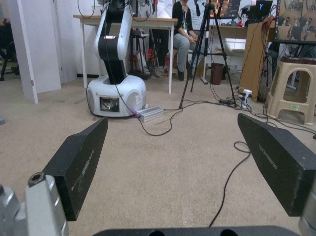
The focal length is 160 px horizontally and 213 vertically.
Which lies at a shorter distance from the camera: pixel (232, 44) or pixel (27, 166)? pixel (27, 166)
How much distance separates the camera from pixel (91, 210)? 0.67 metres
Could you estimate how far pixel (244, 79) is from the camera? 2.14 metres
Need depth of pixel (281, 64) from the camera. 1.54 metres
Okay, pixel (197, 203) versus pixel (48, 53): which one's closer to the camera? pixel (197, 203)
Estimate the distance that separates pixel (232, 44) and pixel (91, 210). 2.86 metres
need distance pixel (244, 79) to pixel (281, 64) 0.61 metres
